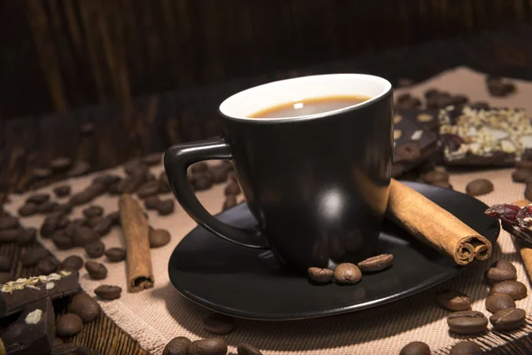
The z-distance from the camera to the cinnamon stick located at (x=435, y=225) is 45.9 cm.
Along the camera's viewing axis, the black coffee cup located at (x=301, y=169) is 44.5 cm out.
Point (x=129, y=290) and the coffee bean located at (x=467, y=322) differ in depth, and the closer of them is the coffee bean located at (x=467, y=322).
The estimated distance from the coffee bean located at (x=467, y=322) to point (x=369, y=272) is 4.7 cm.
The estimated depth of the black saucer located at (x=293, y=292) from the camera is 45.0 cm.
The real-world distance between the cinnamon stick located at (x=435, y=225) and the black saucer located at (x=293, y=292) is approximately 6.8 cm.
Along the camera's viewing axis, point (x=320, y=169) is 44.4 cm out.
